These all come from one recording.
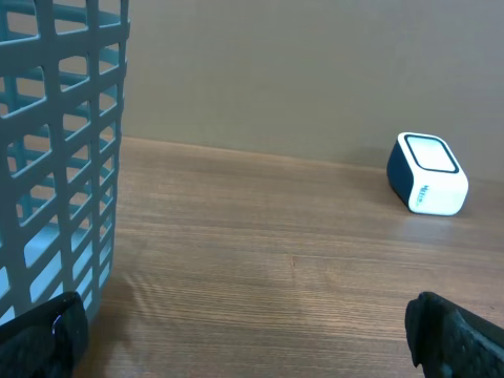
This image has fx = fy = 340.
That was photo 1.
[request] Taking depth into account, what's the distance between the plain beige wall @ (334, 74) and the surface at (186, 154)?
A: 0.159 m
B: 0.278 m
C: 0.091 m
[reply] B: 0.278 m
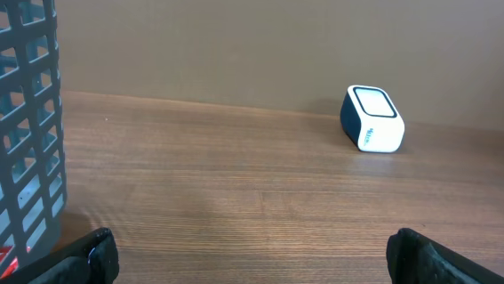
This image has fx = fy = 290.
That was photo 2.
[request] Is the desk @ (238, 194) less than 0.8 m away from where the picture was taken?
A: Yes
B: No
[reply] A: Yes
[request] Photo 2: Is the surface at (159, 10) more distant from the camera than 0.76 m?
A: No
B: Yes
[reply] A: No
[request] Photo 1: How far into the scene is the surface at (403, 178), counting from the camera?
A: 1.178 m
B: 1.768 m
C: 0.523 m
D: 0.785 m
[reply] C: 0.523 m
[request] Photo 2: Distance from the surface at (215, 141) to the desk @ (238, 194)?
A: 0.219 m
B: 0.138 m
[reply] B: 0.138 m
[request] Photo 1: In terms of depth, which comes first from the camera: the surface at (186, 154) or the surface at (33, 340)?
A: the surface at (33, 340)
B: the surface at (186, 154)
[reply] A: the surface at (33, 340)
